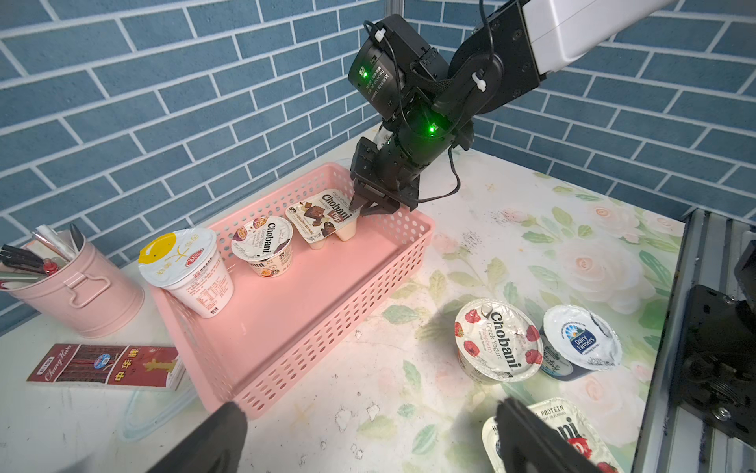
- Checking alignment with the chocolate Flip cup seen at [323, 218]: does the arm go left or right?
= left
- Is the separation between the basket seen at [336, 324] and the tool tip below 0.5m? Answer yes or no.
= yes
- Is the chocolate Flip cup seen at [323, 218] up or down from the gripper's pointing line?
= down
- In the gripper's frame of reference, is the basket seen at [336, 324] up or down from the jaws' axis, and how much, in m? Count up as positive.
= -0.13
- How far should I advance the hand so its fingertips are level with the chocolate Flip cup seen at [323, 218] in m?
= 0.36
